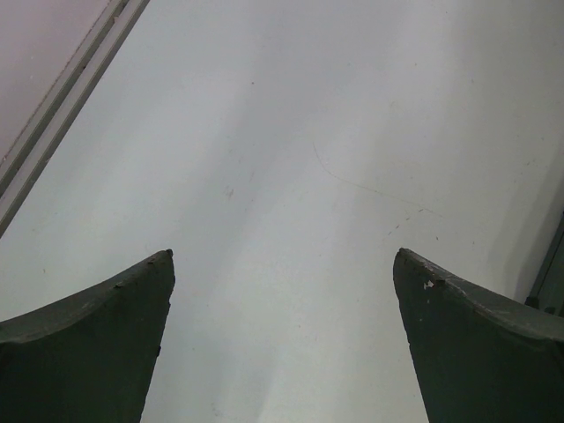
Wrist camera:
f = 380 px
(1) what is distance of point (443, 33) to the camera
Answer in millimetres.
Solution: approx. 470 mm
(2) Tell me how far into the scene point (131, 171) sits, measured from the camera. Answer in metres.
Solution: approx. 0.377 m
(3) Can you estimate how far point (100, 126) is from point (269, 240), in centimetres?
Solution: approx. 20.5 cm
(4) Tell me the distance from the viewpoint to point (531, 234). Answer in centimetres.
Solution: approx. 42.5 cm
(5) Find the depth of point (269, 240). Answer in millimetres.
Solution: approx. 380 mm
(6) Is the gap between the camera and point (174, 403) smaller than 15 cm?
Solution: no
